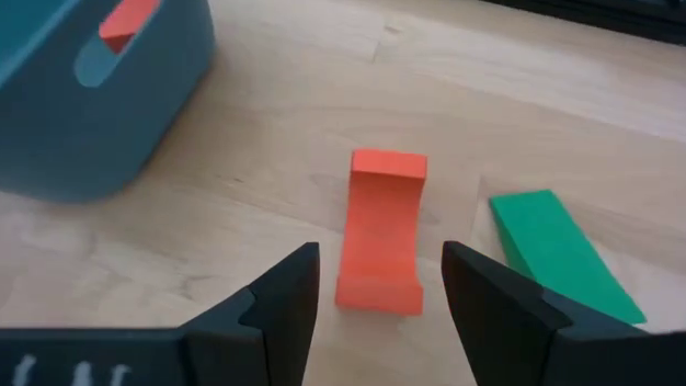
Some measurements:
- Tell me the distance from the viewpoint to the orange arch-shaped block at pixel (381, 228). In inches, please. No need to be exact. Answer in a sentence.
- It's 6 in away.
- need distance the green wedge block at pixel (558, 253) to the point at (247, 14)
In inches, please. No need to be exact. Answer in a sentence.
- My estimate is 8 in.
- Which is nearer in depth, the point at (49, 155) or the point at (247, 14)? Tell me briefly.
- Going with the point at (49, 155).
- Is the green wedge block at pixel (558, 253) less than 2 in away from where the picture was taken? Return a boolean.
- false
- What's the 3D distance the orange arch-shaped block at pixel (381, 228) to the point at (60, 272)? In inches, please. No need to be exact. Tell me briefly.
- Roughly 5 in in a straight line.
